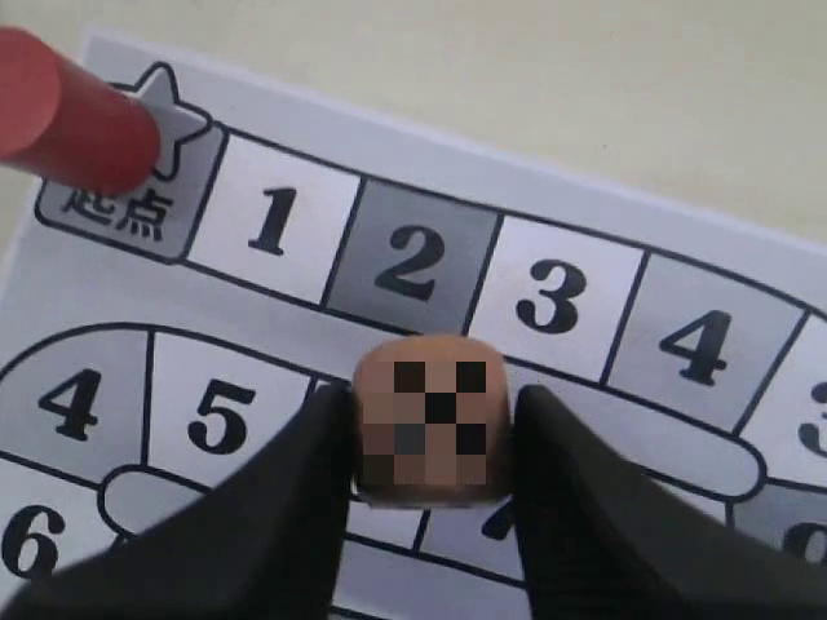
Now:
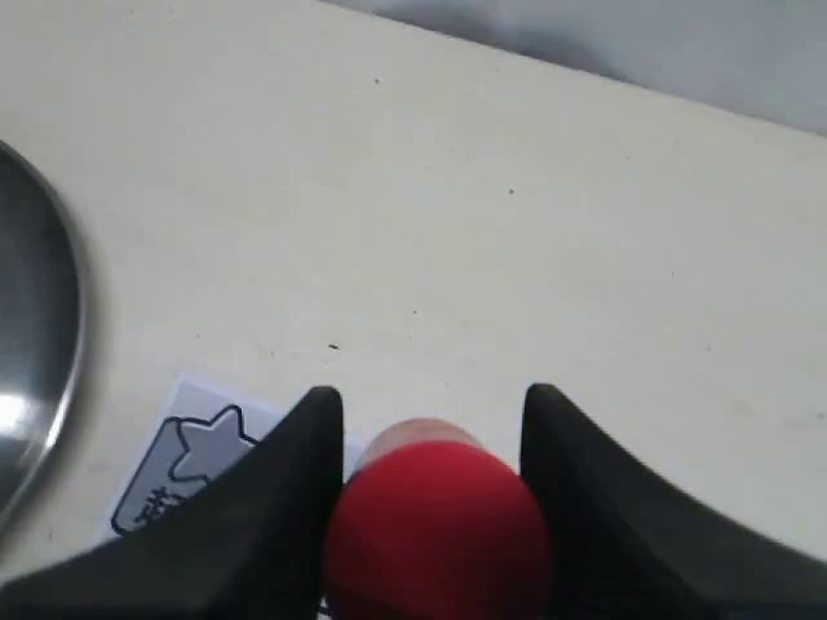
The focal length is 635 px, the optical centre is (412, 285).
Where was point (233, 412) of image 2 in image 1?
[162, 72]
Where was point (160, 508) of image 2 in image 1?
[91, 193]
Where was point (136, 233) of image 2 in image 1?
out of view
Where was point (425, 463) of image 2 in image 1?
moved
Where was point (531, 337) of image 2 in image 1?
out of view
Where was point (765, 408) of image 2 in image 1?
out of view
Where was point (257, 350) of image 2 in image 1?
out of view
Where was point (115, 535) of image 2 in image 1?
[41, 227]
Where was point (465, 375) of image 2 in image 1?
[475, 0]
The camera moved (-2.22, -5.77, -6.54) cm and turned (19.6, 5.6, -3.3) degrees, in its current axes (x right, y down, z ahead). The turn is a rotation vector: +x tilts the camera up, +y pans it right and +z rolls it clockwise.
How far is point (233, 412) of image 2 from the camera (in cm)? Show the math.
In image 1: (162, 72)
Lens distortion: small
Corrected for the turn = (162, 72) rotated by (-19.6, -5.6, 3.3) degrees = (110, 277)
Shift in y = 277 − 412 = -135 px
Pixels from centre = 277 − 285 = -8 px
Depth = (focal length × move down − pixels from centre × move ahead) ÷ shift = (635 × (-5.77) − (-8) × (-6.54)) ÷ (-135) = (-3663.95 − 52.32) ÷ (-135) = -3716.27 ÷ (-135) = 27.5 cm
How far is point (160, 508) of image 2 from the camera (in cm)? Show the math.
In image 1: (91, 193)
Lens distortion: small
Corrected for the turn = (91, 193) rotated by (-19.6, -5.6, 3.3) degrees = (7, 392)
Shift in x = 7 − 160 = -153 px
Pixels from centre = 7 − 412 = -405 px
Depth = (focal length × move right − pixels from centre × move ahead) ÷ shift = (635 × (-2.22) − (-405) × (-6.54)) ÷ (-153) = (-1409.7 − 2648.7) ÷ (-153) = -4058.4 ÷ (-153) = 26.5 cm
